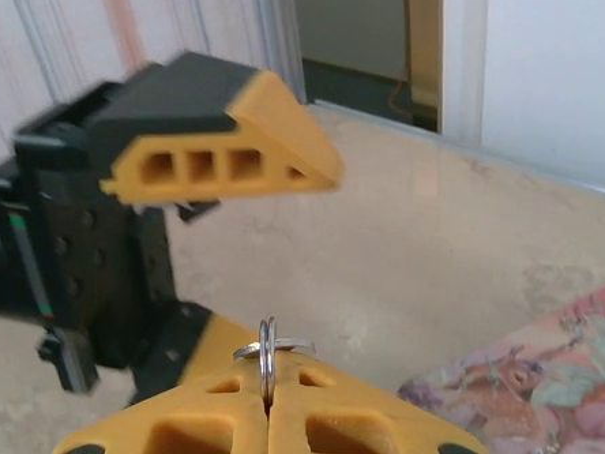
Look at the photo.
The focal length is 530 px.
| distance from camera to the spot at [384, 447] | 7 cm. |
| the spot at [217, 396] → the spot at [243, 371] length | 1 cm. |
| depth to the spot at [566, 325] | 33 cm. |
| d(the spot at [566, 325], the spot at [8, 428]) | 42 cm. |
